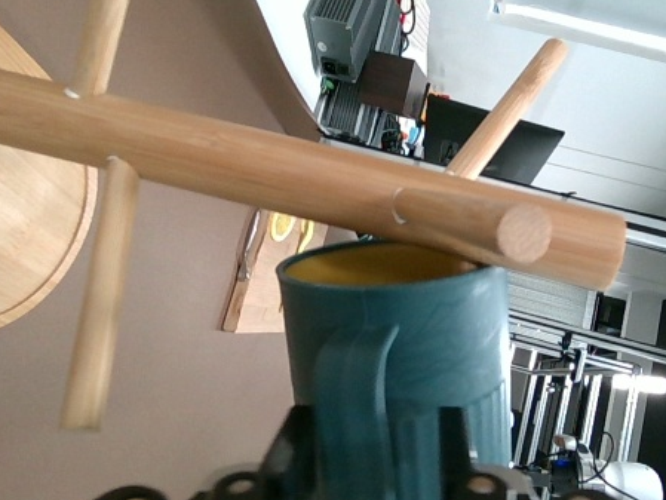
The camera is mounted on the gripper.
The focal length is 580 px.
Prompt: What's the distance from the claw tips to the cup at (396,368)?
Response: Looks like 2.3 centimetres.

